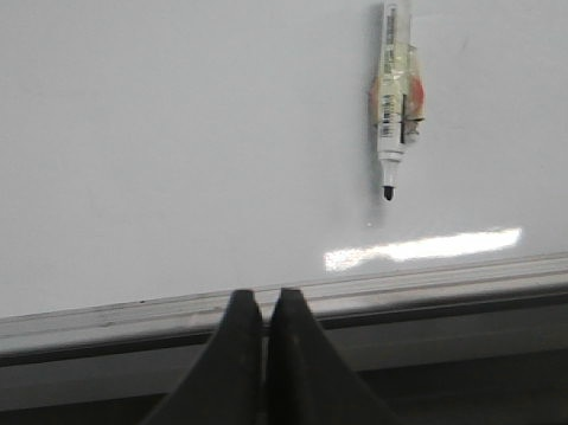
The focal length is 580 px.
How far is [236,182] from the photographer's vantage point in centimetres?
33.3

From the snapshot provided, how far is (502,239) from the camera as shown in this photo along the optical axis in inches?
12.97

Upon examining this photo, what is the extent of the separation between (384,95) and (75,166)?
0.180 meters

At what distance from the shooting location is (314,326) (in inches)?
3.89

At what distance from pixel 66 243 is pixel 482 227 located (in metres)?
0.231

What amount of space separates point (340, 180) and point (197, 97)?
0.098 meters

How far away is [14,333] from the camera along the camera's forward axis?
1.048 ft

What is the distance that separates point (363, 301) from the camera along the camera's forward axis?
1.063ft

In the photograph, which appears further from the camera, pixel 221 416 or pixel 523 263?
pixel 523 263

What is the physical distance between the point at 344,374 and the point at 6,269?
0.947 feet

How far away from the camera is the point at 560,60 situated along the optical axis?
0.344 meters

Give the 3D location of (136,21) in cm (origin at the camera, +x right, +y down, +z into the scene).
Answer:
(-9.0, -11.7, 34.9)

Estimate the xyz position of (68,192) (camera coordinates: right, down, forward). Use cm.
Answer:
(-12.3, -1.2, 33.1)

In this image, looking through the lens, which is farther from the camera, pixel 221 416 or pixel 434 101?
pixel 434 101

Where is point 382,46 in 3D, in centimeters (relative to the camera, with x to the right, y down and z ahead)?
(5.5, -9.3, 32.3)

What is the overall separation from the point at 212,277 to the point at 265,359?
0.219m

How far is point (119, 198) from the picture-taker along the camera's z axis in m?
0.331

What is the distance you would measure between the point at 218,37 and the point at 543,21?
19.4cm

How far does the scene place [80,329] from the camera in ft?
1.048

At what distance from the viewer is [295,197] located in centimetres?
33.2
